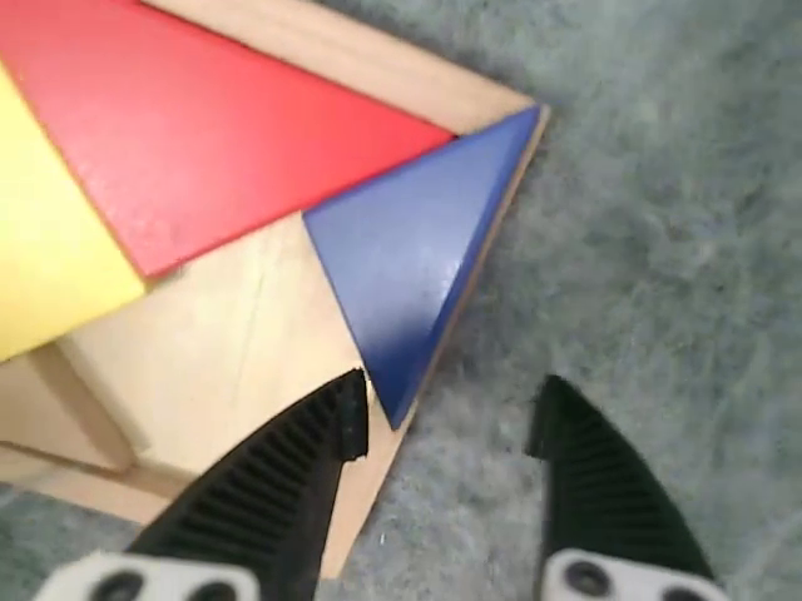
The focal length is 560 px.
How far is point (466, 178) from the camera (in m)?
0.104
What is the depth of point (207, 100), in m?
0.102
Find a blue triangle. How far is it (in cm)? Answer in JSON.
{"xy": [399, 238], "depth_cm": 10.9}
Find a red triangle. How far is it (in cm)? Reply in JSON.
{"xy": [196, 138], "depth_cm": 10.5}
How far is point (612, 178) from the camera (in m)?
0.118
